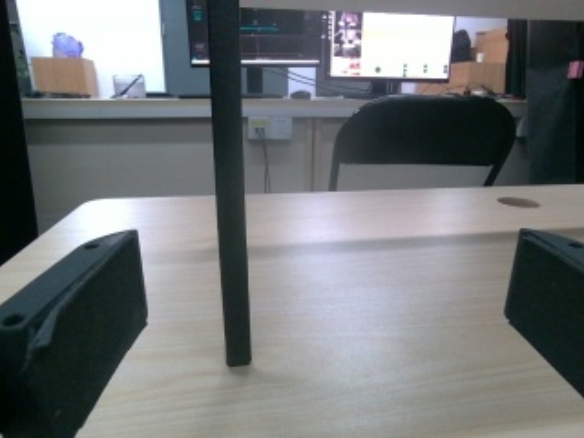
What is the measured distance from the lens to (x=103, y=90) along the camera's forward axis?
3.960 m

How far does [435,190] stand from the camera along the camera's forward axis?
0.570m

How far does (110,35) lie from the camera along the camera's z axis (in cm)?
384.6

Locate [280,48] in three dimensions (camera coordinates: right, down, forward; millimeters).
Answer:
(-54, -763, 1765)

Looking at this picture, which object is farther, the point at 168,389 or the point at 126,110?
the point at 126,110

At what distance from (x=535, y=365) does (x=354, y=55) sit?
5.741ft

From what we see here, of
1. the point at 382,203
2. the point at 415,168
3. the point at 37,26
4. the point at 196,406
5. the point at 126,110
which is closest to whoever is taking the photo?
the point at 196,406

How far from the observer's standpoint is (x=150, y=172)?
1.481 m

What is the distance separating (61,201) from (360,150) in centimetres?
113.5

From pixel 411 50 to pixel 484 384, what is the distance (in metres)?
1.849

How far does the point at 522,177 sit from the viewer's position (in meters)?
1.647

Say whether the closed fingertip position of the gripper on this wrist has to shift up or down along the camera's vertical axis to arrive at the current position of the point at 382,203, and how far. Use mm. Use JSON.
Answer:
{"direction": "up", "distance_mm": 27}

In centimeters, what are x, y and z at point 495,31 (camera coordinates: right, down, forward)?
(96.4, -88.8, 187.5)

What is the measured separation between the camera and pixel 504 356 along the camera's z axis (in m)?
0.216

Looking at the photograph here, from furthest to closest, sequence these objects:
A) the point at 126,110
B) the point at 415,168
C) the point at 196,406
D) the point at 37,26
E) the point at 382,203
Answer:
the point at 37,26 → the point at 415,168 → the point at 126,110 → the point at 382,203 → the point at 196,406

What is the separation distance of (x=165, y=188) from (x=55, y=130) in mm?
421

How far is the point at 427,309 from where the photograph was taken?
0.857 feet

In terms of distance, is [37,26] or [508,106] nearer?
[508,106]

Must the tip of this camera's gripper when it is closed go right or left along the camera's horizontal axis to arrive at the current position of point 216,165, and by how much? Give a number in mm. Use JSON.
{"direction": "left", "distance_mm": 41}

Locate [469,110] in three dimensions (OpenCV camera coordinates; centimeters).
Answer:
(40.6, -24.8, 90.7)

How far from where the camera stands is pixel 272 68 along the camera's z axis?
72.16 inches

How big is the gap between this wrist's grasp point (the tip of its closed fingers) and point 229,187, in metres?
0.071

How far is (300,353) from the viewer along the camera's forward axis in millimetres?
216

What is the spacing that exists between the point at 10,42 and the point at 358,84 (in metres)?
1.335

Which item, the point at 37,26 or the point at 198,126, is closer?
the point at 198,126

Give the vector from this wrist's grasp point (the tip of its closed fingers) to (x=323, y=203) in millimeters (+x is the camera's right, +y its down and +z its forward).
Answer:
(32, -27, 390)

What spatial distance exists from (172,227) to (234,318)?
0.246m
